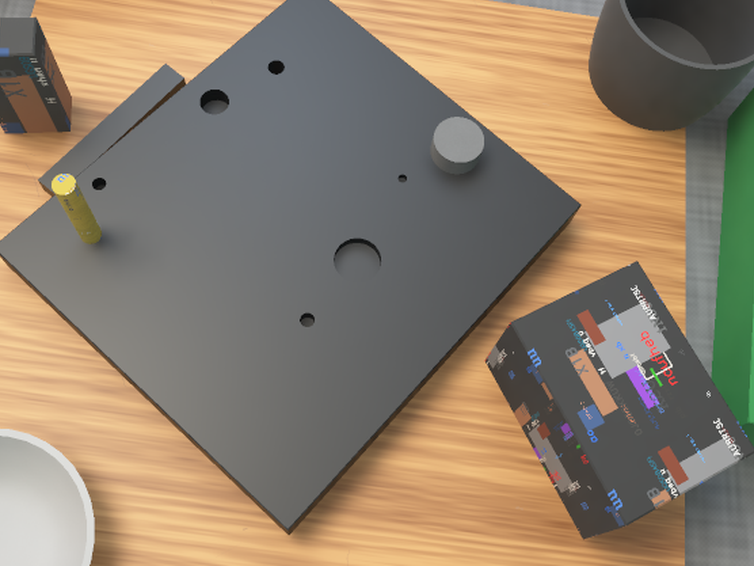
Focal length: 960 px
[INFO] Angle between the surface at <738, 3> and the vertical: 2°
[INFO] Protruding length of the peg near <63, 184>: 5.3 cm
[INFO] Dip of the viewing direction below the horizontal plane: 70°
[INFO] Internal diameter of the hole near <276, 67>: 0.8 cm
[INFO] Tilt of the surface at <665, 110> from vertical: 5°
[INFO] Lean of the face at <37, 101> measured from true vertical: 0°
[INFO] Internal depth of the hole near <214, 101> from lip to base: 1.0 cm
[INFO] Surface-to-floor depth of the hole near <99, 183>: 0.8 cm
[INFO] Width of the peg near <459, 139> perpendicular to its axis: 2.4 cm
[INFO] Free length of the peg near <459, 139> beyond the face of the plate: 1.3 cm
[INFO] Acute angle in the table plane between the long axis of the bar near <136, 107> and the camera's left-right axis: 51°
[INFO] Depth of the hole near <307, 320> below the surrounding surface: 0.7 cm
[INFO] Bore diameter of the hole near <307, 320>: 0.7 cm
